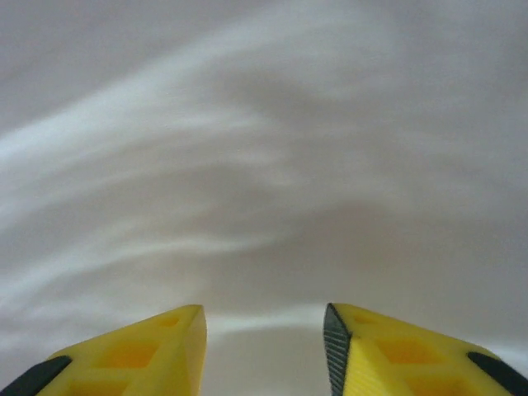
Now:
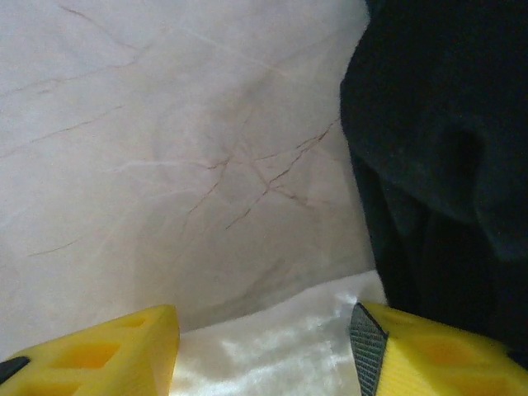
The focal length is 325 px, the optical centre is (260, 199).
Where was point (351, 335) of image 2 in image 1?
on the gripper
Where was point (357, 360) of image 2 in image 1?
on the gripper
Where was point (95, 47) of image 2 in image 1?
out of view
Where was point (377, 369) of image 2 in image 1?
on the gripper
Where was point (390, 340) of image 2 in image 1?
on the gripper
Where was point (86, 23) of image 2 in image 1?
out of view
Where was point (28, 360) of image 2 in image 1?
on the gripper
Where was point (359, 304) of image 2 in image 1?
on the gripper
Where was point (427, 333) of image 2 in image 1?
on the gripper
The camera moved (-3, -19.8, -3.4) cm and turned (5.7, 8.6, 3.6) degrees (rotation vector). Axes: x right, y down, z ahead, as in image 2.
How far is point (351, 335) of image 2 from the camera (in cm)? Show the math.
Match in image 1: it moves with the camera, so can't triangulate
Estimated depth ≈ 9.3 cm
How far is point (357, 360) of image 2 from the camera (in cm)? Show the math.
Match in image 1: it moves with the camera, so can't triangulate
Estimated depth ≈ 8.9 cm
